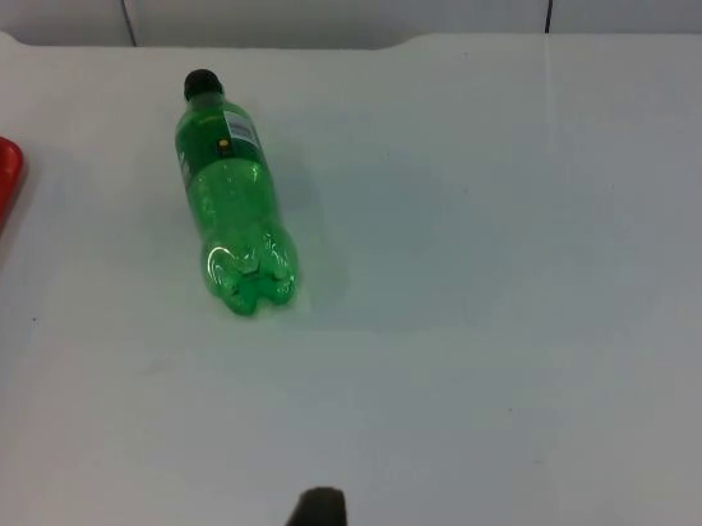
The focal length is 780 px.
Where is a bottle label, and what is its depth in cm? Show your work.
Pixel: (220, 134)
Edges: (179, 154), (255, 131)
Size in the image = sqrt((255 - 179)**2 + (154 - 131)**2) = 79 px
Actual size ~ 5.5 cm
Distance = focal length * actual size / size in the image = 780 * 5.5 / 79 = 54.3 cm
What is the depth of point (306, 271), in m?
0.542
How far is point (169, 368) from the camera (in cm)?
49.2
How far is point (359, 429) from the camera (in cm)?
45.7
